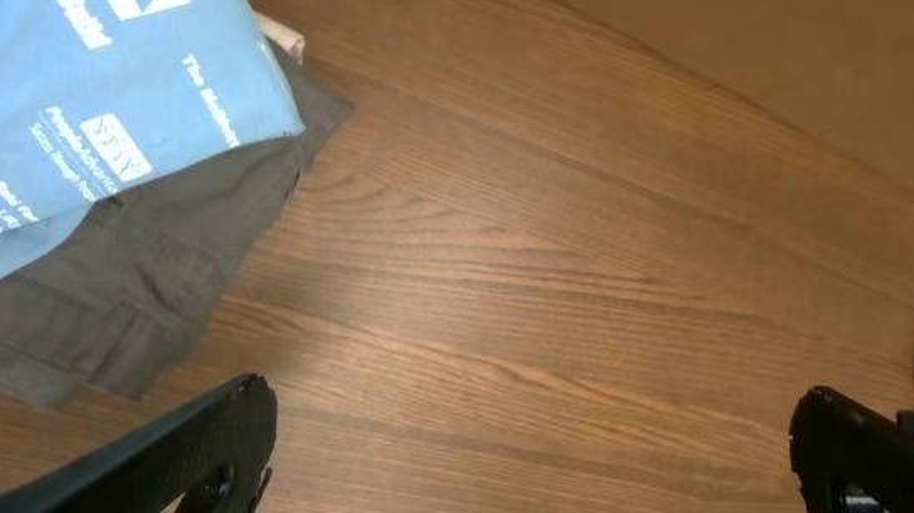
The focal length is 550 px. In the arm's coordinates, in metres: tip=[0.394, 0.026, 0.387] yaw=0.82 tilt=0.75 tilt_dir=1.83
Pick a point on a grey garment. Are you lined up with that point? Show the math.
Grey garment: pixel (106, 305)
Going straight down, the gripper lands at: (320, 322)
Offset right in the image: about -0.130 m
Offset up in the image: about 0.014 m
Image right, in the arm's axes = (cos(yaw), sin(yaw)) = (cos(0.82), sin(0.82)) = (0.682, 0.731)
Image up, in the arm's axes = (-sin(yaw), cos(yaw)) = (-0.731, 0.682)
Move = offset right * image right + offset up * image up = -0.130 * (0.682, 0.731) + 0.014 * (-0.731, 0.682) = (-0.099, -0.085) m
Goal = tip + move = (0.394, 0.026) + (-0.099, -0.085) = (0.295, -0.059) m
Length of the move = sqrt((-0.099)^2 + (-0.085)^2) = 0.130 m
Lined up (within 0.02 m)? 0.130 >= 0.02, so no
